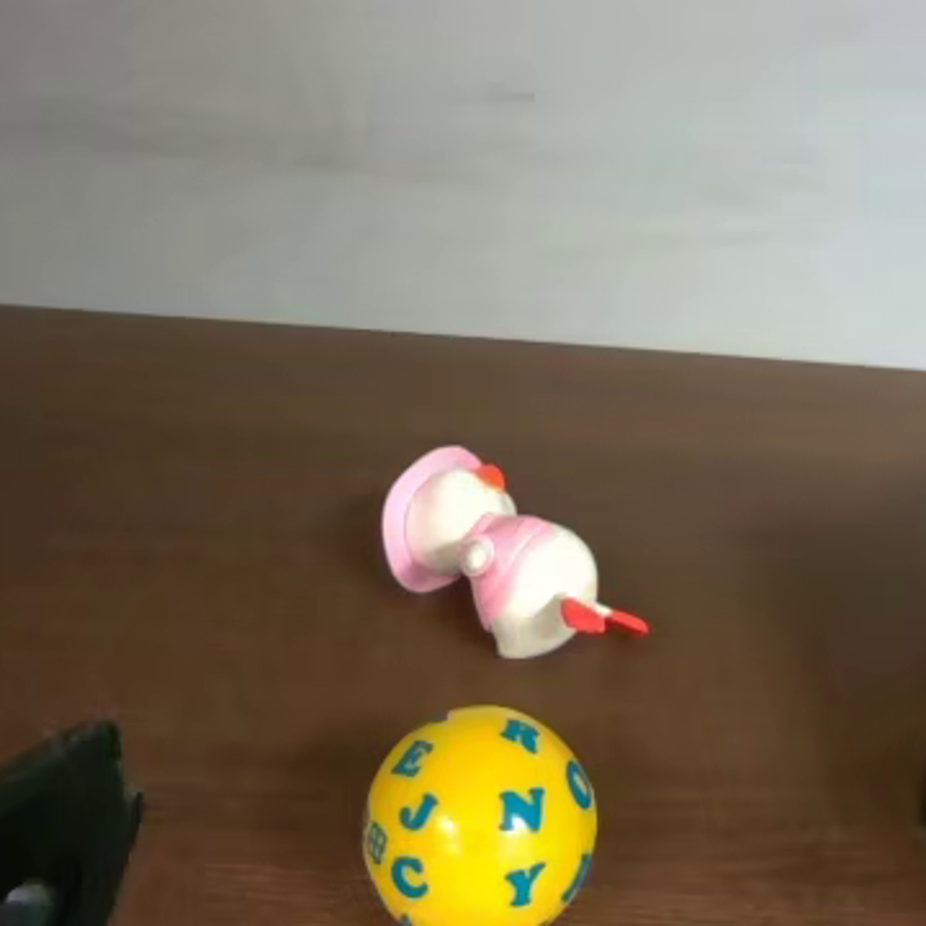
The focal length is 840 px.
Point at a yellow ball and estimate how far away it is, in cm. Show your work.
Position in the image: (479, 814)
Endpoints: (366, 816), (595, 816)
Apparent size = 595 − 366 = 229 px
True size ≈ 6.5 cm
Distance = focal length × true size ÷ apparent size = 840 × 6.5 ÷ 229 = 23.8 cm
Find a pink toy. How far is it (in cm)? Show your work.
Position in the image: (459, 531)
Endpoints: (398, 483), (575, 632)
Apparent size = √((575 − 398)² + (632 − 483)²) = 231 px
True size ≈ 10.0 cm
Distance = focal length × true size ÷ apparent size = 840 × 10.0 ÷ 231 = 36.4 cm
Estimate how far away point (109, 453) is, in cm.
45.0
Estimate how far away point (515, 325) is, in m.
0.614
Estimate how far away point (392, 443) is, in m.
0.483
